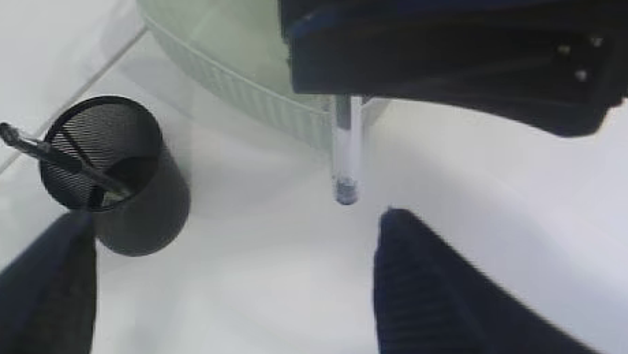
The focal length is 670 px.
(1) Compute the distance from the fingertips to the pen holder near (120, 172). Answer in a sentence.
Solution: It measures 41.9 cm.
